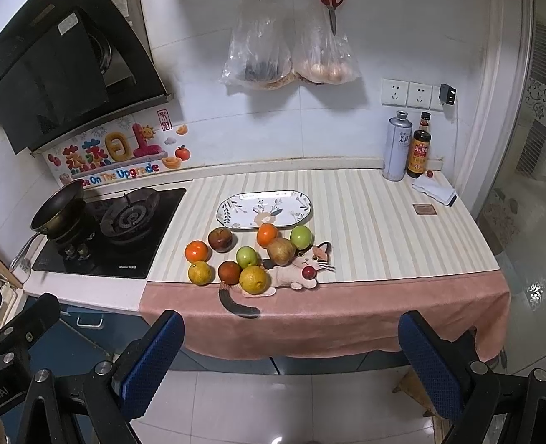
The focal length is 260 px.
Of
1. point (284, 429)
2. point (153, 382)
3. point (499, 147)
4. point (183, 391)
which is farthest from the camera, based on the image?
point (183, 391)

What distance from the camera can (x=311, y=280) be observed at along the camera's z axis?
22.79 inches

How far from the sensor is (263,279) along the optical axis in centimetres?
55.4

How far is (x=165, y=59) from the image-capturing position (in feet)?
2.125

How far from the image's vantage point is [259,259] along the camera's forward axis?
0.648 metres

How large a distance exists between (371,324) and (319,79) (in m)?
0.636

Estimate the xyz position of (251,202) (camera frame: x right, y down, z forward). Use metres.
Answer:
(-0.067, -0.061, 0.804)

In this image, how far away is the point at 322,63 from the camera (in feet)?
1.876

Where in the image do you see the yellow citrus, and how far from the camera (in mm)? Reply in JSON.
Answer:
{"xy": [255, 280], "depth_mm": 545}

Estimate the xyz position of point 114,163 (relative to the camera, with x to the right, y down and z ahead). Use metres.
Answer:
(-0.680, -0.258, 0.936)

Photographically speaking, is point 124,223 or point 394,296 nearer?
point 394,296

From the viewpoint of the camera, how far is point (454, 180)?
0.799 m

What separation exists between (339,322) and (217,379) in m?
0.905

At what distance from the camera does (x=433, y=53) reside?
560 mm

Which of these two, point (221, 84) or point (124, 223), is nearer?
point (221, 84)

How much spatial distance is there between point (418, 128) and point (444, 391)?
0.905m

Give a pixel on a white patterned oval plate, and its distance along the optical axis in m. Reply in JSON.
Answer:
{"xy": [264, 210], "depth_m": 0.773}

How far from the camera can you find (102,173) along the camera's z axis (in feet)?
3.177

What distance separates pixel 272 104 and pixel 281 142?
0.143 metres
